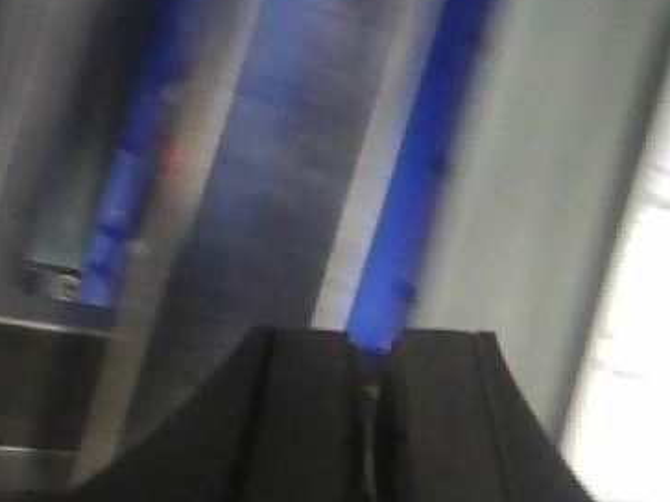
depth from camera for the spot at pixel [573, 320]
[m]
0.249 m
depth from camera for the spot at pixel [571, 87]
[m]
0.249 m
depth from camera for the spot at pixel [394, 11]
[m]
0.199 m
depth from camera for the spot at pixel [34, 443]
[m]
0.204 m
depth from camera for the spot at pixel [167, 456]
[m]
0.084 m
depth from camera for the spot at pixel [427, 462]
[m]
0.084 m
